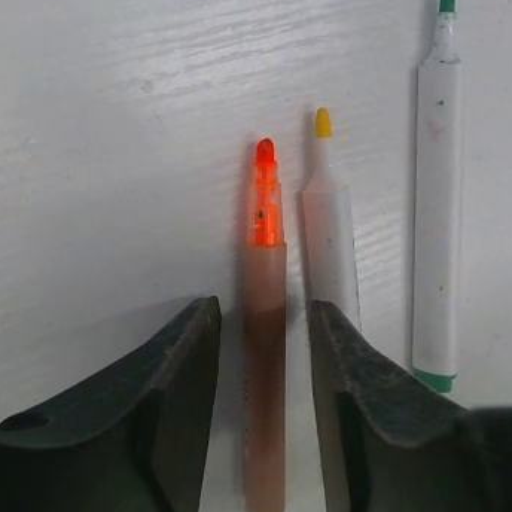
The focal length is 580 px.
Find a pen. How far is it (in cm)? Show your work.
Position in the image: (267, 252)
Edges: (244, 335), (285, 335)
Apparent size = 285 - 244 = 41 px
Real size ≈ 1.0 cm
Depth = focal length * real size / apparent size = 580 * 1.0 / 41 = 14.1 cm
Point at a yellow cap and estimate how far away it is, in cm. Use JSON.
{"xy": [322, 119], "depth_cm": 14.5}
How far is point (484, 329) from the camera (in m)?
0.179
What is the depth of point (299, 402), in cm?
16.3
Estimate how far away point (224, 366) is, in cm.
15.4
